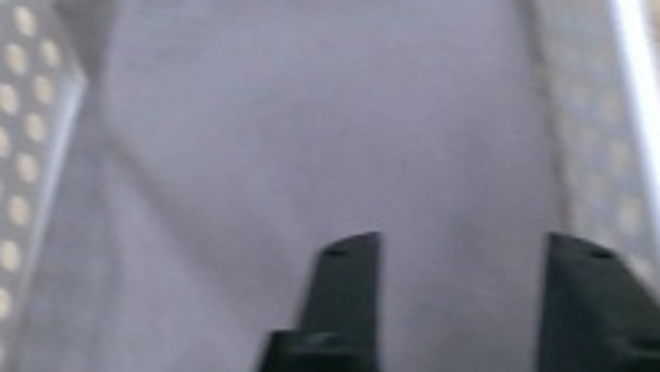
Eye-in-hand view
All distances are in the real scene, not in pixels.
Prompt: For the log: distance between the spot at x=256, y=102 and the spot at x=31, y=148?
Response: 6.8 cm

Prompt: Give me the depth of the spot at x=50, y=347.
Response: 20.1 cm

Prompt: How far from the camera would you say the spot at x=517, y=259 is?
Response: 19.4 cm

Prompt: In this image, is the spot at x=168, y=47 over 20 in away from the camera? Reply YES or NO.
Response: NO

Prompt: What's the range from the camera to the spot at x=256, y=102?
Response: 21.9 cm

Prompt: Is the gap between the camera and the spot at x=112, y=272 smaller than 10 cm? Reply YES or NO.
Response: NO

